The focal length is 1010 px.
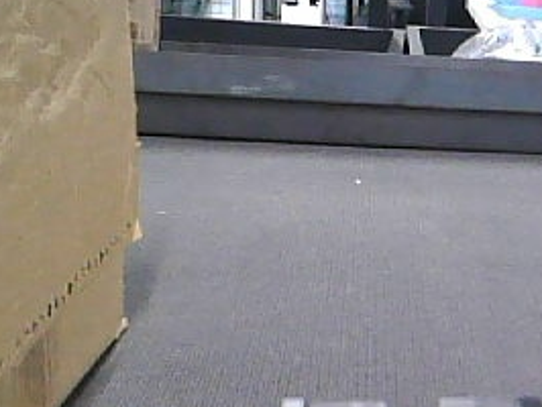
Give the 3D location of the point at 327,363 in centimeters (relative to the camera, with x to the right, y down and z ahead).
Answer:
(2.8, 8.1, 51.1)

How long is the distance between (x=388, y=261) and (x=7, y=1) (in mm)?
342

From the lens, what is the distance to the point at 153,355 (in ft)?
1.707

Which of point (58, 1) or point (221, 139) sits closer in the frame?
point (58, 1)

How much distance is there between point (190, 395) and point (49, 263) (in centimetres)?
10.1

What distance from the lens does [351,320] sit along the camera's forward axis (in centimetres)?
55.9

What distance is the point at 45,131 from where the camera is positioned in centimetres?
40.6

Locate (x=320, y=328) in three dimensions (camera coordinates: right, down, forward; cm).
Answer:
(2.7, 6.8, 55.0)

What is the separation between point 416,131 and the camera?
2.974 feet

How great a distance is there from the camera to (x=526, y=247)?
67.2 cm

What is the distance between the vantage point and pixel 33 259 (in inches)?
15.90

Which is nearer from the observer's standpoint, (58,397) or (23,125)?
(23,125)

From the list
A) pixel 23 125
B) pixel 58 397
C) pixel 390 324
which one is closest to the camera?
pixel 23 125

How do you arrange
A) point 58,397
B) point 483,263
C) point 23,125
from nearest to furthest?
point 23,125 → point 58,397 → point 483,263

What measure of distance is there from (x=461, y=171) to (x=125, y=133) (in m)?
0.409

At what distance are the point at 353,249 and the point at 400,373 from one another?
17.7 centimetres

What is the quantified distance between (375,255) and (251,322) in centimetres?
13.3

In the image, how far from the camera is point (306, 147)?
3.021 ft

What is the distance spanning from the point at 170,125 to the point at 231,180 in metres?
0.140

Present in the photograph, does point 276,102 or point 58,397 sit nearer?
point 58,397

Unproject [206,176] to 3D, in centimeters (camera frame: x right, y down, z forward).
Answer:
(-5.1, -2.2, 82.7)

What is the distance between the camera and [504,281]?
61.3 cm

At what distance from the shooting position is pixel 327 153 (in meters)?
0.899
